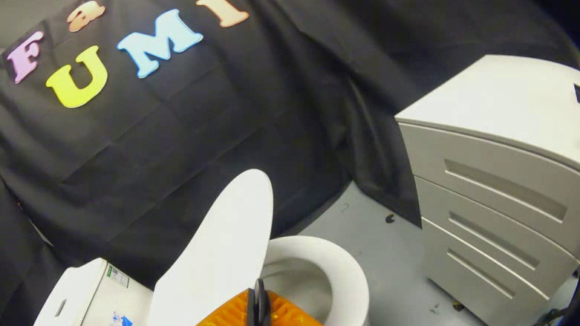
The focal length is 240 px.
Looking through the camera, the point at [360, 190] is about 1.111 meters away.
Between the point at [381, 293] and the point at [297, 168], the lens is nearest to the point at [381, 293].
From the lens, the point at [365, 119] is about 1.116 meters away.
